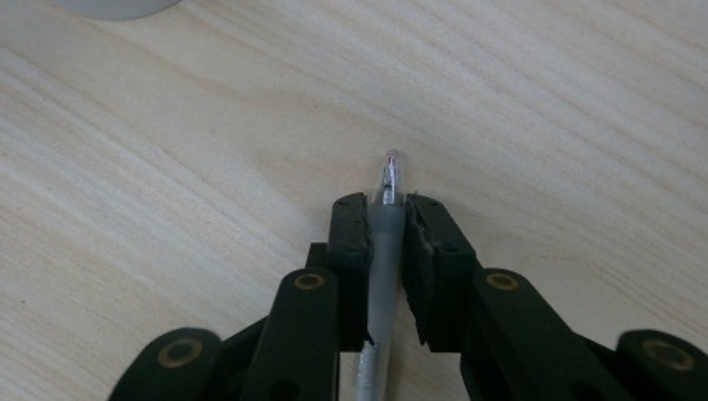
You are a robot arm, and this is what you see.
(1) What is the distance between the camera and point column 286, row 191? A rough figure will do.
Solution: 11cm
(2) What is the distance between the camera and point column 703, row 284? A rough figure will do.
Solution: 11cm
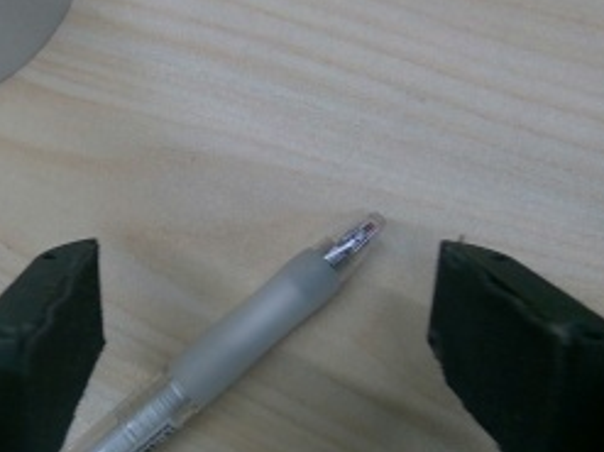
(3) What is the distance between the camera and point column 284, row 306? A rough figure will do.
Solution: 11cm
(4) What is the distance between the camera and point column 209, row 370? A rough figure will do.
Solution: 11cm
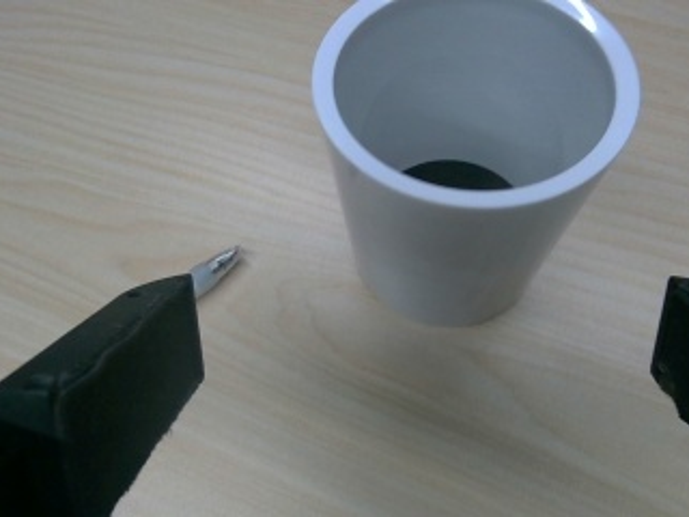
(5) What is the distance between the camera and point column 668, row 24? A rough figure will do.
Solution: 25cm
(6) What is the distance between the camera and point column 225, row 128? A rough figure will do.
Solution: 25cm
